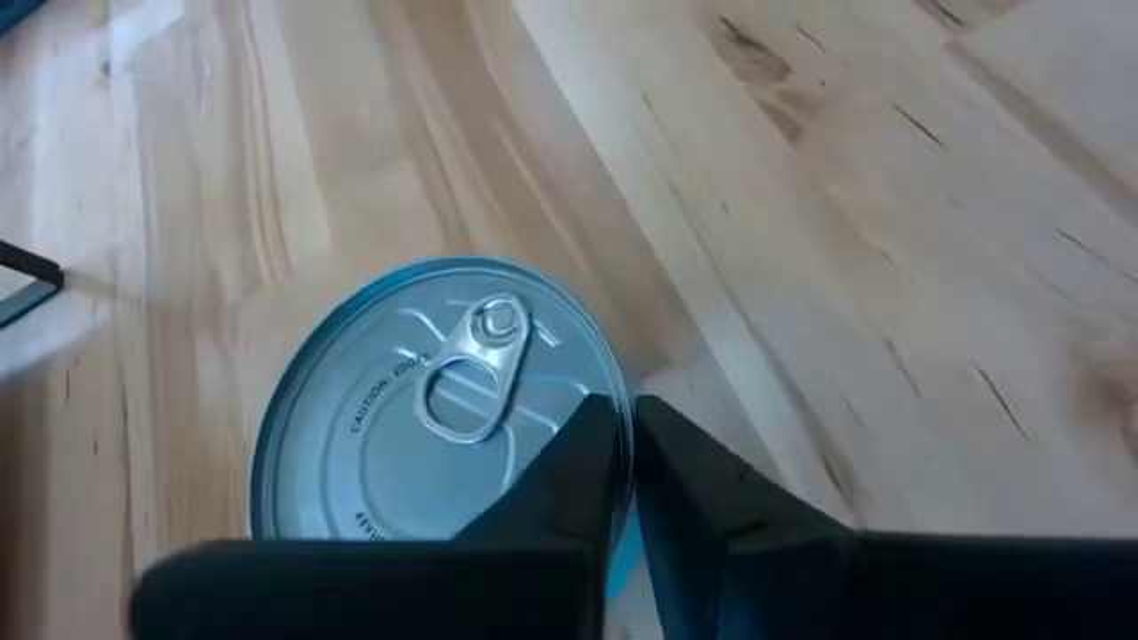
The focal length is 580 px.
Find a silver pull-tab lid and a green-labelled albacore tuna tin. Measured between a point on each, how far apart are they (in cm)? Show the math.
Silver pull-tab lid: pixel (488, 340), depth ≈ 12.1 cm
Green-labelled albacore tuna tin: pixel (445, 372), depth ≈ 12.3 cm
Offset across the image ≈ 1.2 cm
Depth offset = 12.3 - 12.1 = 0.2 cm
Straight-line distance = sqrt(offset across the image^2 + depth offset^2) = sqrt(1.2^2 + 0.2^2) = 1.2 cm
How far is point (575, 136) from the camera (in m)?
0.145
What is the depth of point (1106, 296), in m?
0.102
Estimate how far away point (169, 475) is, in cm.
14.9
